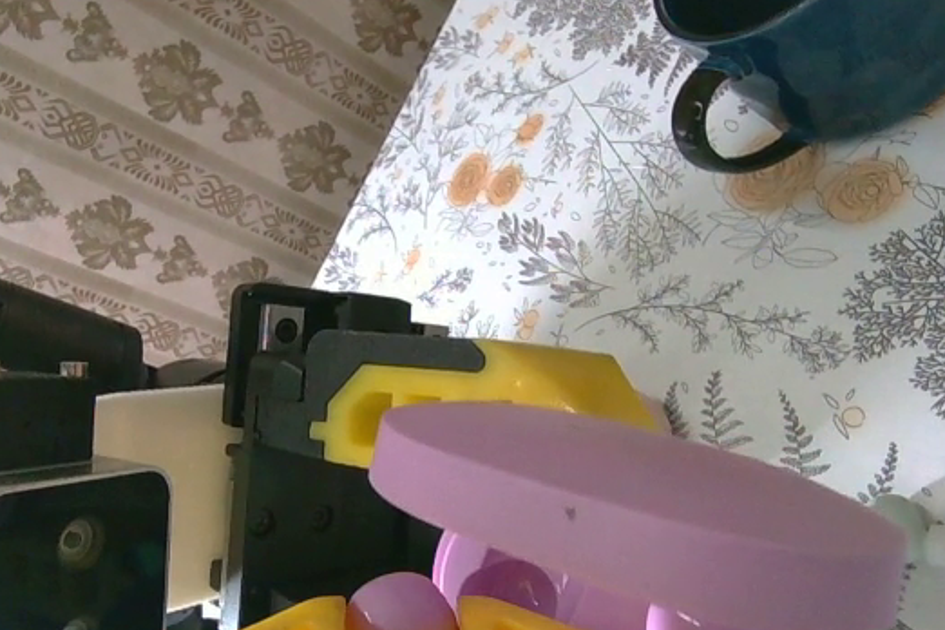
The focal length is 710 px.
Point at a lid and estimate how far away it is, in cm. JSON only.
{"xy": [701, 531], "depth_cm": 6.4}
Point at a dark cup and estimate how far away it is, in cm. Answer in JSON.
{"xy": [837, 28], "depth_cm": 22.5}
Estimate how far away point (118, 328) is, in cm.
21.9
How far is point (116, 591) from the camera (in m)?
0.125
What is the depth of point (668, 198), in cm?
34.5
